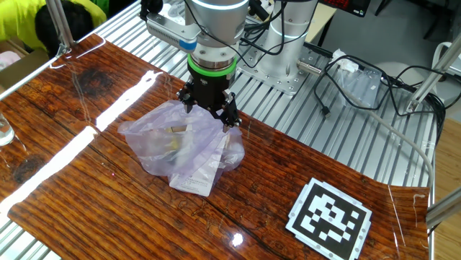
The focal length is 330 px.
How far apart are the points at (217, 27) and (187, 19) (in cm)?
5.5
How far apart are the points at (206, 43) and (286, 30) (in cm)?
55.8
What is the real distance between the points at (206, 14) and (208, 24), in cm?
1.5
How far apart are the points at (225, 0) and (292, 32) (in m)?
0.599
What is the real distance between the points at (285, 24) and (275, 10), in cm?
5.6
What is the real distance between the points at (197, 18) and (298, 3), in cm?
54.3
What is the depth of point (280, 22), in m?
0.994
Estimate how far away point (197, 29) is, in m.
0.499
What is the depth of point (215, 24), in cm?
48.2
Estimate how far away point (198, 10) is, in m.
0.476
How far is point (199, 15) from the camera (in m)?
0.481
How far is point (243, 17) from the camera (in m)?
0.495
